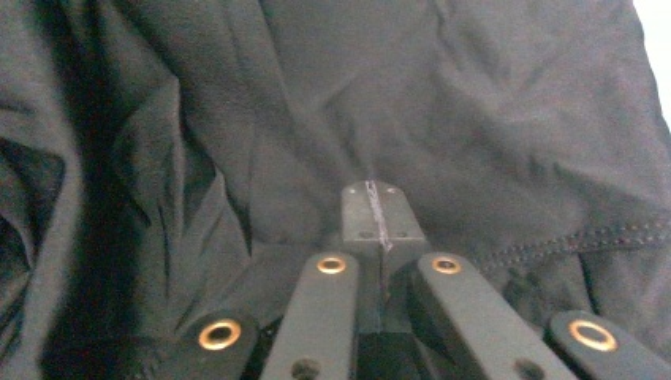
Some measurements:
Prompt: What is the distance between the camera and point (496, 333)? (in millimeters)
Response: Roughly 55 mm

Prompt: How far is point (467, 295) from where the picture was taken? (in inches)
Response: Roughly 2.5 in

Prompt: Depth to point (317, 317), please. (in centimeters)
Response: Roughly 5.9 cm

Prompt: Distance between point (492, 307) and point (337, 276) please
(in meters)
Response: Roughly 0.029 m

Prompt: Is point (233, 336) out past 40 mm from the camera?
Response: Yes

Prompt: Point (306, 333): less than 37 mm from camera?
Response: No

